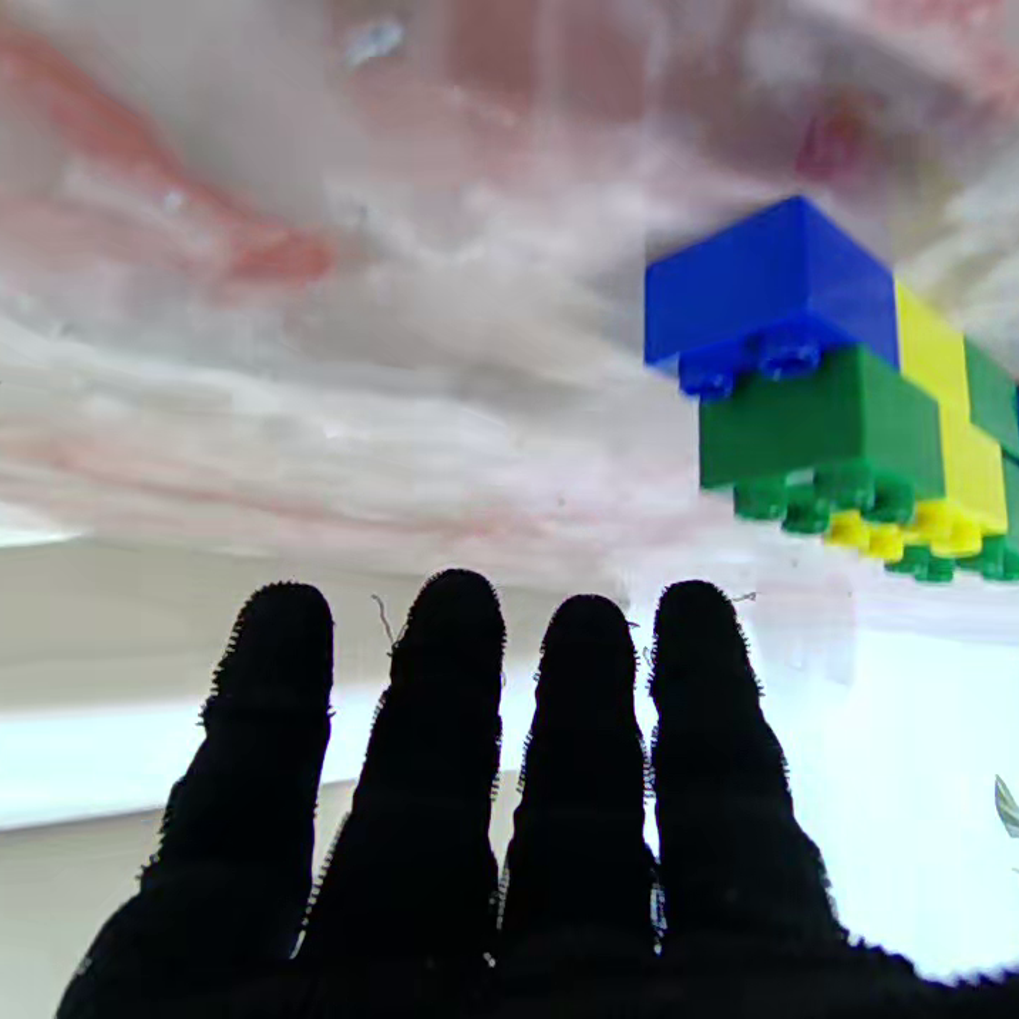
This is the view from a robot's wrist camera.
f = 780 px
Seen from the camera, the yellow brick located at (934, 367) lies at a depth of fifteen centimetres.
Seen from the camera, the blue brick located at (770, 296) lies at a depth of twelve centimetres.
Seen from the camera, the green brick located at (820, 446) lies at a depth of twelve centimetres.
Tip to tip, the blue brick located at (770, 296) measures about four centimetres.
